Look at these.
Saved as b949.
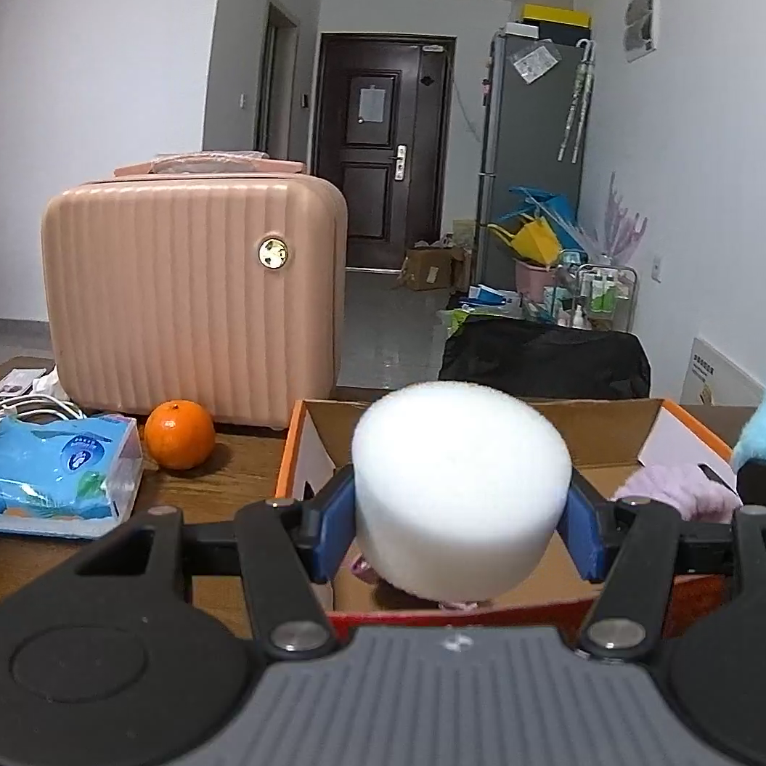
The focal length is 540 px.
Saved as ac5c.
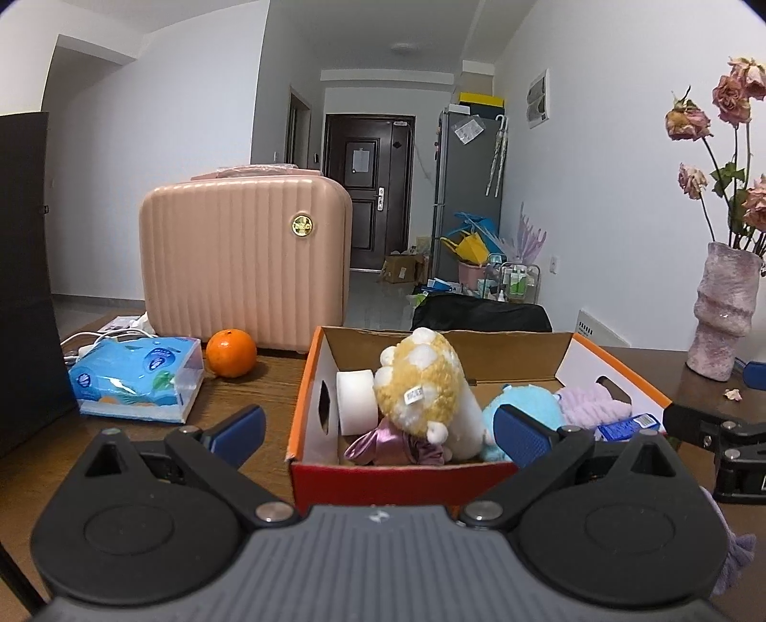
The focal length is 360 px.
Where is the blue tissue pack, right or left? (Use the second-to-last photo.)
left

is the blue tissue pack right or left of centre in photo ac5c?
left

